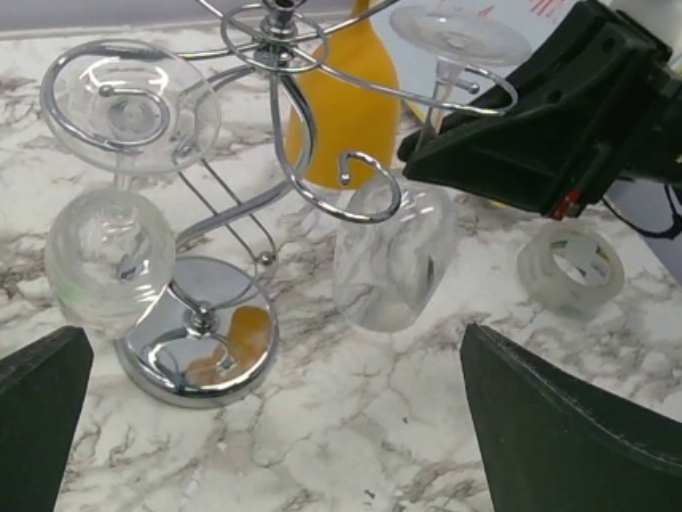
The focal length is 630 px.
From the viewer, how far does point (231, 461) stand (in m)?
0.51

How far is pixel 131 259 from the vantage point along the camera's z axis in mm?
314

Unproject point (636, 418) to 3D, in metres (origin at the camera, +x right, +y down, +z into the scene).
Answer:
(0.043, 0.024, 0.092)

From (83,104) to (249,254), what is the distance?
39.6 centimetres

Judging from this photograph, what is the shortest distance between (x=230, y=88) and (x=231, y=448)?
1.456 feet

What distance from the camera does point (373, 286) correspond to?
14.62 inches

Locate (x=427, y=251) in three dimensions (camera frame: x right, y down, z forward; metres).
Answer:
(0.049, -0.003, 0.362)

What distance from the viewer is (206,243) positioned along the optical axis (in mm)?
621

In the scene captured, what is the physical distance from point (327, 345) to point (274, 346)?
5.7 centimetres

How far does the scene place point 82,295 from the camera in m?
0.31

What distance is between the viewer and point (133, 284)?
0.32 meters

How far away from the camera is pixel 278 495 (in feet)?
1.66

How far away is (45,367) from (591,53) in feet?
0.94

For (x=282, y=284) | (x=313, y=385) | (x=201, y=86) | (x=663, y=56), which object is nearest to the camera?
(x=201, y=86)

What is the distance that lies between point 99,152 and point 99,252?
0.08 m

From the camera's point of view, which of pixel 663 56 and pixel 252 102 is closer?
pixel 663 56

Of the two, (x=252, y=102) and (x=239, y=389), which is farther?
(x=252, y=102)

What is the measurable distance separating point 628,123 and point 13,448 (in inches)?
12.11

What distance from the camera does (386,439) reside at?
0.56 metres

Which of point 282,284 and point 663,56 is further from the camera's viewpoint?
point 282,284

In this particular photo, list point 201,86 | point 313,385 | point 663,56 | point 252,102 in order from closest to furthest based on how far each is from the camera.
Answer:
point 201,86, point 663,56, point 313,385, point 252,102

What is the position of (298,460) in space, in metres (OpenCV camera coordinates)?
(-0.036, 0.173, 0.527)

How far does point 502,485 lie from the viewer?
0.12 metres
